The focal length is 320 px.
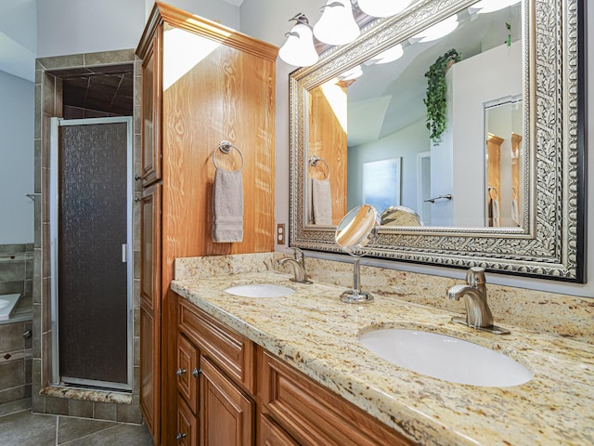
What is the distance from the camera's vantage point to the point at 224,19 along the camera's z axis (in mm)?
2361

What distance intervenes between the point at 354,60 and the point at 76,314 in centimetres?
228

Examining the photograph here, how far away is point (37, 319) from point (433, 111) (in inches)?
98.9

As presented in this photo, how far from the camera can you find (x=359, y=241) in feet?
3.96

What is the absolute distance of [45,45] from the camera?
2.08m

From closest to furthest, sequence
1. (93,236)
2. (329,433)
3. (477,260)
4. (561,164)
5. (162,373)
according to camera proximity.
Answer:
(329,433) < (561,164) < (477,260) < (162,373) < (93,236)

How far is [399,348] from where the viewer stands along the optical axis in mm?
867

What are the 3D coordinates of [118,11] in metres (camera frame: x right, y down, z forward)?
(-1.12, -1.33, 2.04)

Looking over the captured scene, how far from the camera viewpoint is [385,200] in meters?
1.29

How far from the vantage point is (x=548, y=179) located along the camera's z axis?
800mm

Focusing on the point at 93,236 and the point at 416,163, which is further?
the point at 93,236

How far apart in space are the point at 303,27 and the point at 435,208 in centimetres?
105

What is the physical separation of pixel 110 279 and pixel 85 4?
5.73 feet

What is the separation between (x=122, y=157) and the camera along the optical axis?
2109 millimetres

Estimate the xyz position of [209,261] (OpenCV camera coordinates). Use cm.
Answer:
(-46, 20, 169)

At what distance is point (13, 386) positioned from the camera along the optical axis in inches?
83.5

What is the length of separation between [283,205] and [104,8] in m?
1.69

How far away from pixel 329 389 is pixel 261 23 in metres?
2.21

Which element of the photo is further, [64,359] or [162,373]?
[64,359]

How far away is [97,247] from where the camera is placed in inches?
83.8

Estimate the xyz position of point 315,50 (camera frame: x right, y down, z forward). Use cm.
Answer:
(9, -83, 156)

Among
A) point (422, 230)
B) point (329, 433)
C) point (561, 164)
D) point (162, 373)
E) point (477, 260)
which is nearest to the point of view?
point (329, 433)

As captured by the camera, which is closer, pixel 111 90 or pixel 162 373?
pixel 162 373
